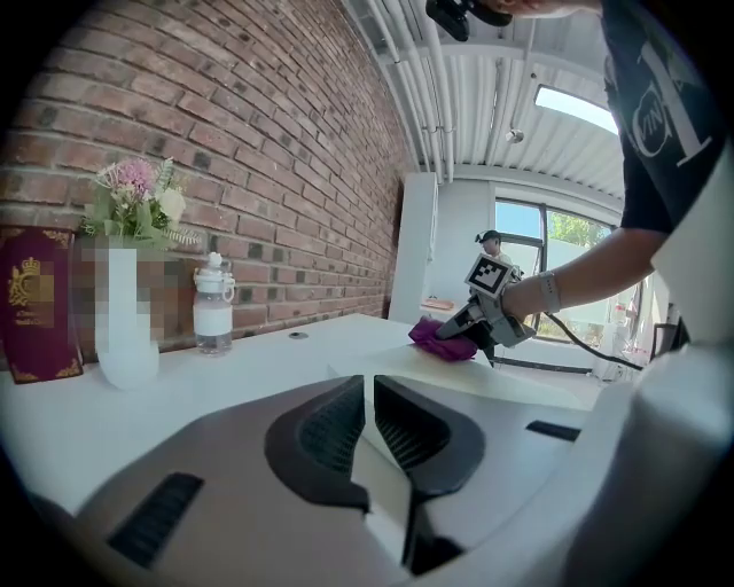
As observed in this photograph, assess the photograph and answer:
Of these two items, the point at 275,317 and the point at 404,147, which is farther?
the point at 404,147

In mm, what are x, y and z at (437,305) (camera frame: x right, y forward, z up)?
(673, 1559, -134)

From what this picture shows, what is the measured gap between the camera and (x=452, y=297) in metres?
2.318

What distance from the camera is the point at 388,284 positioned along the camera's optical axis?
1532 mm

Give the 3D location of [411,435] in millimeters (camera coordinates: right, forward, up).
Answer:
(22, 70, -72)

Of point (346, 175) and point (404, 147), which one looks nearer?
point (346, 175)

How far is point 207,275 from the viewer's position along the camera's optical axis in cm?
25.7

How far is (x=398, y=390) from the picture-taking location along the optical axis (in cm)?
8.6

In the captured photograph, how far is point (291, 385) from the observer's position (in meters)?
0.260

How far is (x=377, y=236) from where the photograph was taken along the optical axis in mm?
1156

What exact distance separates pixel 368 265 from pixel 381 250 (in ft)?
0.785

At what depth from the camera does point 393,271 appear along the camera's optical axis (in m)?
1.638

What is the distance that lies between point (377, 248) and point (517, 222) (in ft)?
8.307

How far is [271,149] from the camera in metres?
0.371

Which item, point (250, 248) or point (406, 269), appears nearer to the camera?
point (250, 248)

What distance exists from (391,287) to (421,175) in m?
1.045

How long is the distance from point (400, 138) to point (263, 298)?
6.061 ft

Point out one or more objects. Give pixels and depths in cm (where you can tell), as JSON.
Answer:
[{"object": "board", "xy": [482, 373]}, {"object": "cloth", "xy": [438, 345], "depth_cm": 32.7}]
